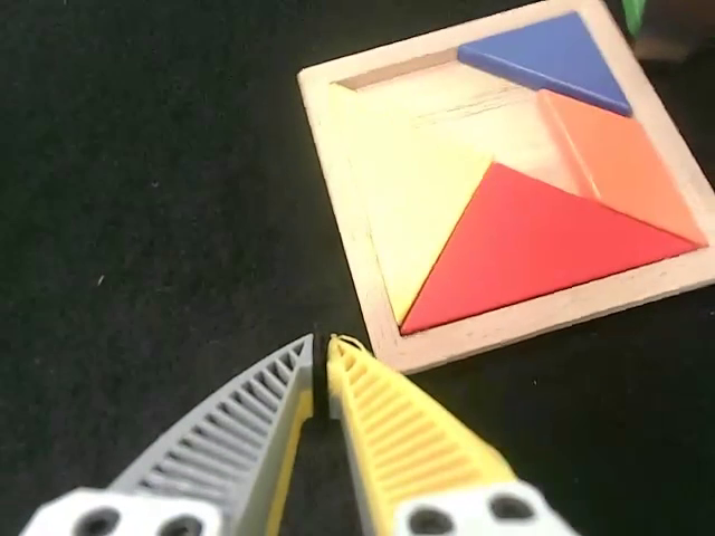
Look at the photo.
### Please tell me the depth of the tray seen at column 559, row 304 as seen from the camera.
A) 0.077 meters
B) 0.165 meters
B) 0.165 meters

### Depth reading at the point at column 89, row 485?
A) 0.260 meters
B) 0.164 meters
B) 0.164 meters

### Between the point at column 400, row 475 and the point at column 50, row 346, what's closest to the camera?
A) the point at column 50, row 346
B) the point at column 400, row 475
B) the point at column 400, row 475

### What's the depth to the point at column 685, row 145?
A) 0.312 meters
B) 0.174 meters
B) 0.174 meters

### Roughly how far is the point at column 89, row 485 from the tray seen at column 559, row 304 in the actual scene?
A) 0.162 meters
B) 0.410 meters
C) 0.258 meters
A) 0.162 meters

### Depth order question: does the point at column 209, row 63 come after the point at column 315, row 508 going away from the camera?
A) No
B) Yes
B) Yes

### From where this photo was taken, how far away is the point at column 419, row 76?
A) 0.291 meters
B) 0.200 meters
B) 0.200 meters

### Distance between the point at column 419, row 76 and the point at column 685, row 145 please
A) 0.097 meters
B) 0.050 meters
A) 0.097 meters

